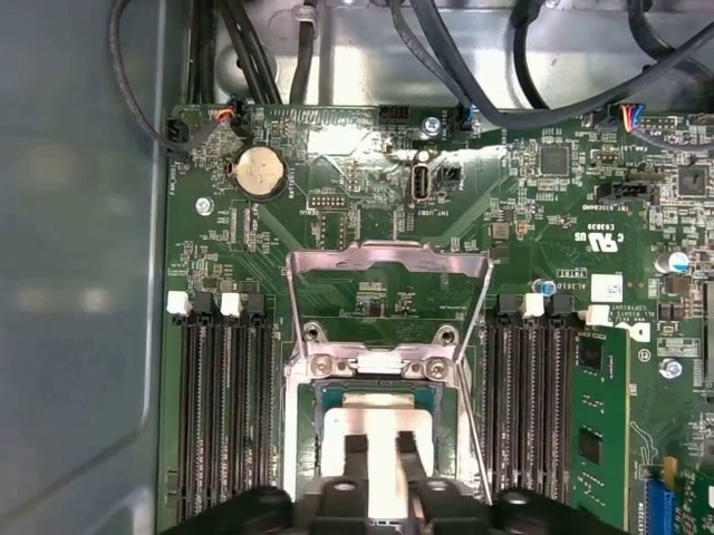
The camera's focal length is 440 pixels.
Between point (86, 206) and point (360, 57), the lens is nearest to point (86, 206).
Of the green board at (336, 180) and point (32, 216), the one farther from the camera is the green board at (336, 180).
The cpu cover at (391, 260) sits 181 mm from the camera.
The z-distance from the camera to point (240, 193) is 186 mm.
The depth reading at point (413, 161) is 182 mm.
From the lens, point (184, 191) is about 186 mm away.
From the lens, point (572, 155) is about 185 mm away.
